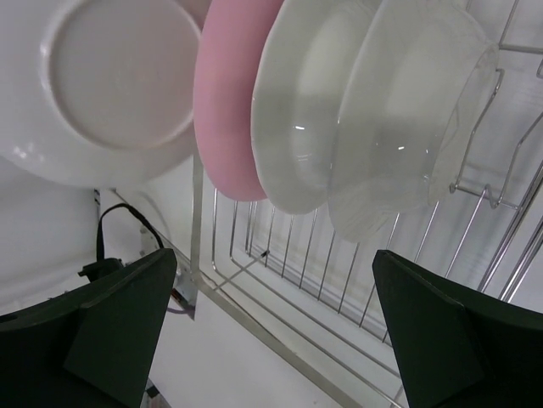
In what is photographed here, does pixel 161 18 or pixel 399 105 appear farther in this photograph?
pixel 161 18

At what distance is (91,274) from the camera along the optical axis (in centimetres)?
56.8

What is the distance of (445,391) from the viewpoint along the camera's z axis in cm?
8.7

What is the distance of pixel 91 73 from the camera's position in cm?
19.6

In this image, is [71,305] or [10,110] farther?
[10,110]

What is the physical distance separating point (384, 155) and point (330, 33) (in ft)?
0.266

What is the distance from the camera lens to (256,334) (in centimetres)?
38.1

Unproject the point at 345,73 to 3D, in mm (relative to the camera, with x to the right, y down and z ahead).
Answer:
(39, -78, 193)

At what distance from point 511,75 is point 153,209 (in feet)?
2.042

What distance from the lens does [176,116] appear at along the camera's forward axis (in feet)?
0.750

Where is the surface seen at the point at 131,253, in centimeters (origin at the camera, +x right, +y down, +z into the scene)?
(-34.9, 10.9, 79.6)

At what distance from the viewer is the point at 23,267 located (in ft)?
2.764

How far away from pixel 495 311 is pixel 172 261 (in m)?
0.123

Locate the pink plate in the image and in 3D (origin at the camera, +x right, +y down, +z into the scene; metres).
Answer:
(230, 103), at (-0.027, -0.061, 0.193)

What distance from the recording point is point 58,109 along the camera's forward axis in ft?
0.632

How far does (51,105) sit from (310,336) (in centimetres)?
41.2

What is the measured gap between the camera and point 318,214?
0.410 meters

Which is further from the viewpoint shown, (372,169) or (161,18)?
(161,18)
